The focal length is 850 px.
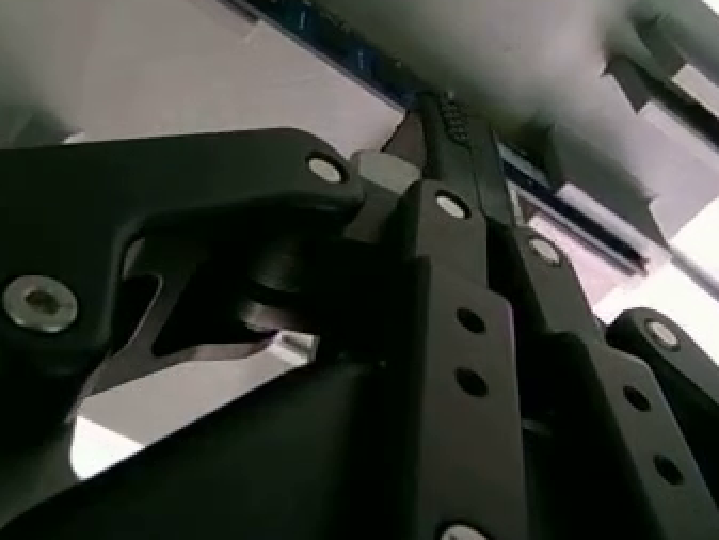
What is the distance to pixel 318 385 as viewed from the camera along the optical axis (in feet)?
0.289

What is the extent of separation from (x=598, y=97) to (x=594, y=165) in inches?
0.69

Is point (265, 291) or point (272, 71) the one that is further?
point (272, 71)

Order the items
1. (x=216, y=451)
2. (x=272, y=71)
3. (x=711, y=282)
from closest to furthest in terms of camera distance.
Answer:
(x=216, y=451) < (x=272, y=71) < (x=711, y=282)

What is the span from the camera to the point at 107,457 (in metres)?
0.288

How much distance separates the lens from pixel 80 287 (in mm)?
80

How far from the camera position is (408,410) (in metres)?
0.079

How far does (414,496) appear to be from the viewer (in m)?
0.070

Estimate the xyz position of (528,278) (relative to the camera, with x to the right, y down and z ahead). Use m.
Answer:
(0.024, 0.001, 0.120)

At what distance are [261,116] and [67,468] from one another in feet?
0.450

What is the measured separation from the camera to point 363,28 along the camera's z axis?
0.625ft

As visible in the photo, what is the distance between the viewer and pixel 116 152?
100 mm

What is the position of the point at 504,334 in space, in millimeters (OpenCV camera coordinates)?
(17, 7, 98)

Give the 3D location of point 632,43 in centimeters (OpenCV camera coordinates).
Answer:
(6.4, -5.3, 19.1)

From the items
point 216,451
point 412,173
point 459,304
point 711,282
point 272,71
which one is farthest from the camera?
point 711,282

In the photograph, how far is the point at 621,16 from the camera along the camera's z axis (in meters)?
0.188

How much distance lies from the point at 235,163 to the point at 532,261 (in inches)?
1.81

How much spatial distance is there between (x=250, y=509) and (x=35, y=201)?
3.9 centimetres

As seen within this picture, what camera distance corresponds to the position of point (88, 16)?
0.191 meters

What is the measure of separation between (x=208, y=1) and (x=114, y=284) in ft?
0.318

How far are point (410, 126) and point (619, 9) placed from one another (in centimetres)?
6.5

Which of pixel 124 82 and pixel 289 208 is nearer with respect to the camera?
pixel 289 208

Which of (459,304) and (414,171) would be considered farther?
(414,171)
